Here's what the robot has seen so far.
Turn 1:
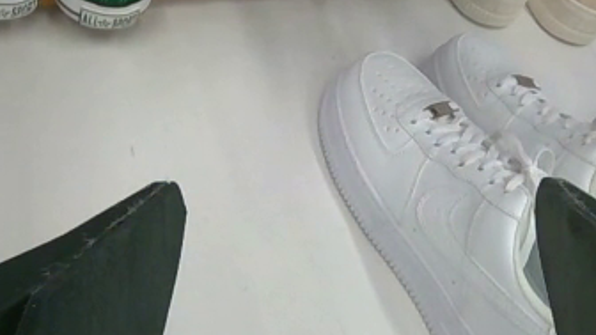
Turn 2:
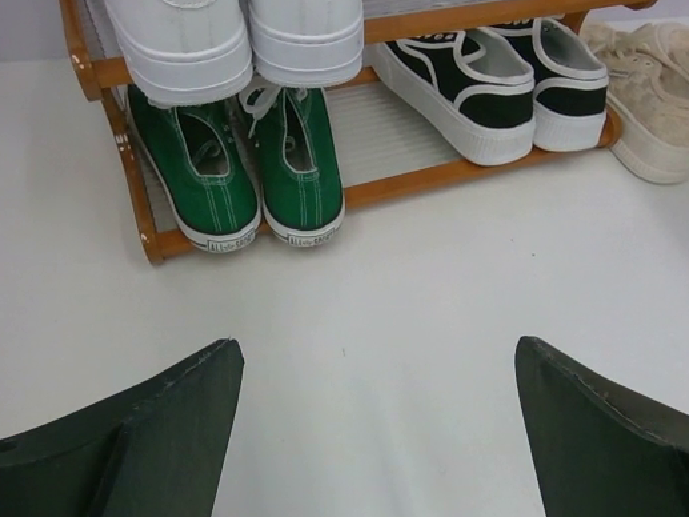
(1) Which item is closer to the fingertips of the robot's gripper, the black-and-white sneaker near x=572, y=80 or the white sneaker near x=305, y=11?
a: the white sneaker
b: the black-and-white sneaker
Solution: a
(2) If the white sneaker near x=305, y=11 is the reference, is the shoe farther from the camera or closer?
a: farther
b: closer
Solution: a
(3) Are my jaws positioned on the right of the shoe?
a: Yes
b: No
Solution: b
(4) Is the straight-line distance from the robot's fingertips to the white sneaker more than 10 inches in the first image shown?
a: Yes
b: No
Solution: a
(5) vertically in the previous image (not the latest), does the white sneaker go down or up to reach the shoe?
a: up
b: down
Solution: b
